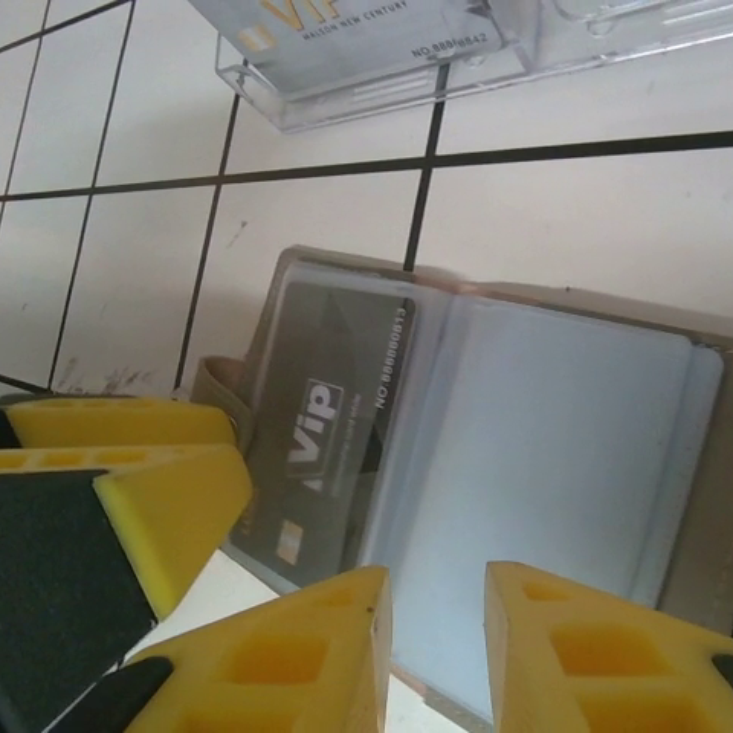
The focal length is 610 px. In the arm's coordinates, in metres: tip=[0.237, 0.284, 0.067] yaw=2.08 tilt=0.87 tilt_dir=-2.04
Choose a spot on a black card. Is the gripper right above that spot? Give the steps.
Black card: at (339, 344)
Spot straight below the gripper: (557, 568)
Gap right in the picture ≈ -0.061 m
Gap up in the picture ≈ 0.059 m
Picture right, in the arm's axes = (cos(yaw), sin(yaw)) = (cos(2.08), sin(2.08)) = (-0.487, 0.873)
Picture up, in the arm's axes = (-sin(yaw), cos(yaw)) = (-0.873, -0.487)
Move = gap right · picture right + gap up · picture up = -0.061 · (-0.487, 0.873) + 0.059 · (-0.873, -0.487) = (-0.022, -0.082) m
New position = tip + move = (0.237, 0.284) + (-0.022, -0.082) = (0.215, 0.202) m
Distance to move = √((-0.022)² + (-0.082)²) = 0.085 m
Lined up (within 0.02 m)? 0.085 ≥ 0.02, so no
